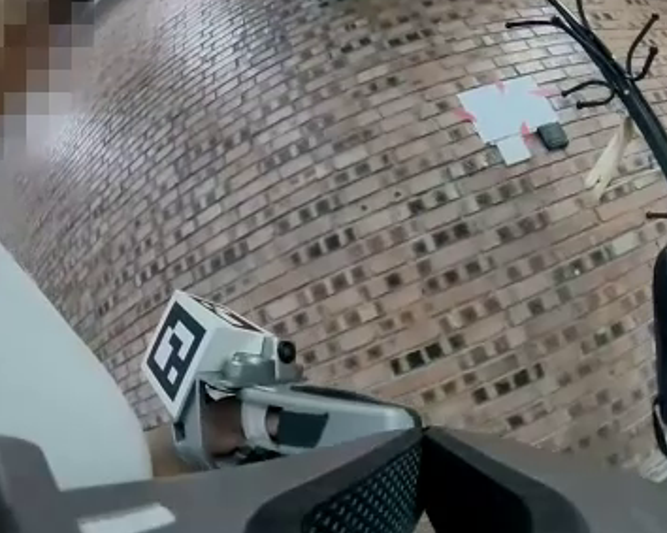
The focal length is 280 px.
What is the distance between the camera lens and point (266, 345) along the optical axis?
22.9cm

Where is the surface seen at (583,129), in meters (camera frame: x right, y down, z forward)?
(0.793, -0.505, 0.671)

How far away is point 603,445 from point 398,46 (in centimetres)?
161.4

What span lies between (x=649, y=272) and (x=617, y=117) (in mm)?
586

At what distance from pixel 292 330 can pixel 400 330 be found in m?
0.341

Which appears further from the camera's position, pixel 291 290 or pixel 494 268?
pixel 291 290

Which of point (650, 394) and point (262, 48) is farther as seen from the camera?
point (262, 48)

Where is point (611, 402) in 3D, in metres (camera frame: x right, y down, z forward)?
(0.827, 0.426, 0.537)

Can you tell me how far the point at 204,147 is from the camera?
45.55 inches

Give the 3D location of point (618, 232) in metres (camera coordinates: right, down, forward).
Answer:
(0.866, -0.133, 0.594)

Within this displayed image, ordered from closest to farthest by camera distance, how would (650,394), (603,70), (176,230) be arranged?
(603,70)
(650,394)
(176,230)

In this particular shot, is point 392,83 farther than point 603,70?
Yes

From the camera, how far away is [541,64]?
747 mm

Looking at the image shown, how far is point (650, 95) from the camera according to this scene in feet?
1.883

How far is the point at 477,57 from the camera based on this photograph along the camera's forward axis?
83.3cm

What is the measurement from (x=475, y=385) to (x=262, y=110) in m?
1.227

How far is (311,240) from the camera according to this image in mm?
933

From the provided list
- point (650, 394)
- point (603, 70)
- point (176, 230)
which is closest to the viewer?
point (603, 70)

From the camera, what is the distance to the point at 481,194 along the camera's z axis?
0.768 m

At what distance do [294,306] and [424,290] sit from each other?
410 mm

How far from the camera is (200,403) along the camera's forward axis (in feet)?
0.533

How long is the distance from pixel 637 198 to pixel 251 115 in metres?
1.435

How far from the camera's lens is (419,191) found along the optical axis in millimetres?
836
